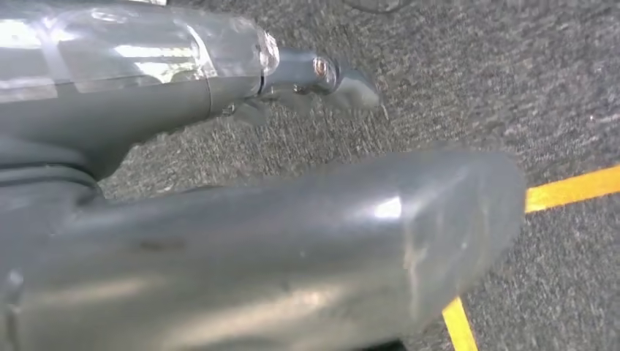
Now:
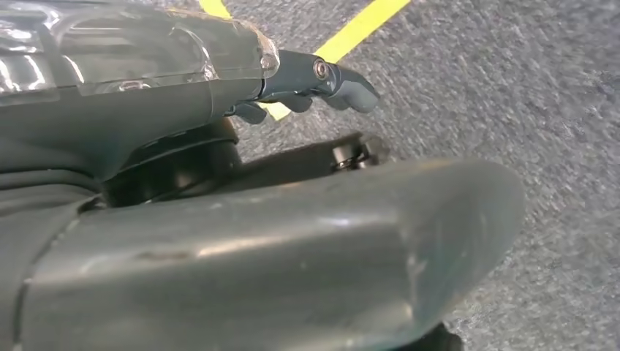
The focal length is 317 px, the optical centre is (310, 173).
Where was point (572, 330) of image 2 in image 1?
out of view
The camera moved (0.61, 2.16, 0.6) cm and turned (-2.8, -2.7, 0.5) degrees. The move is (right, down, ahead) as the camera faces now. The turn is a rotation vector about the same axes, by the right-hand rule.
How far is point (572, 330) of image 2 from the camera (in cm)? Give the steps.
Same point in image 1: out of view, so can't triangulate
Depth: about 42.3 cm
